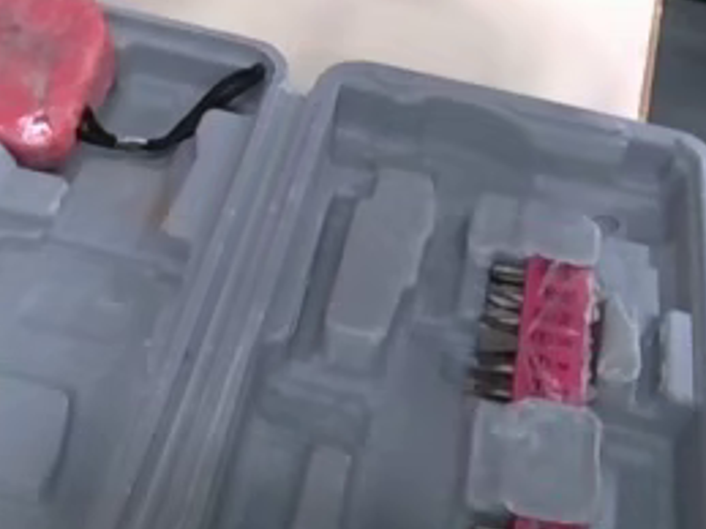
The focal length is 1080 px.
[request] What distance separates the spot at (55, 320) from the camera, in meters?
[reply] 0.260
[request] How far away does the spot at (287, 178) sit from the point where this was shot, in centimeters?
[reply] 28.7
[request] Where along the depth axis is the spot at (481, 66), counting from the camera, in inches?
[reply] 14.3
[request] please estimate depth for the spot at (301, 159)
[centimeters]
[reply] 29.3
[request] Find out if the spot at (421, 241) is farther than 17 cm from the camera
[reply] Yes
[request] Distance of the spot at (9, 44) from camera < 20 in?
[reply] Yes
